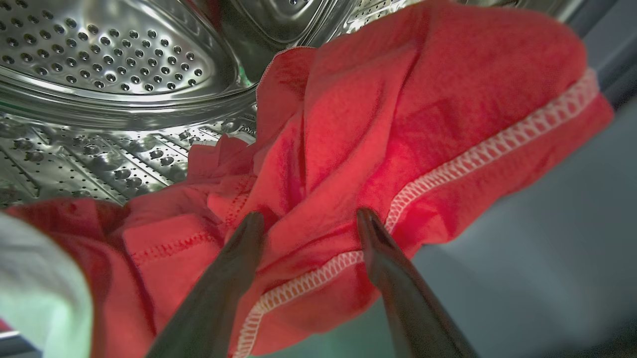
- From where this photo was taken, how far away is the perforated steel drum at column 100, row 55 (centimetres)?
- Around 25.3 cm
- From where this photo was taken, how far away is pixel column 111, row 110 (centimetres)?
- Around 29.2 cm
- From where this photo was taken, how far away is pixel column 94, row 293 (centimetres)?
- Around 8.4 cm
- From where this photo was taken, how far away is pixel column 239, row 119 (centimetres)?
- Around 32.7 cm
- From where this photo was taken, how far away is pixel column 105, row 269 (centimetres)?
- Around 9.3 cm
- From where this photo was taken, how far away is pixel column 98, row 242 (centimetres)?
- Around 10.0 cm
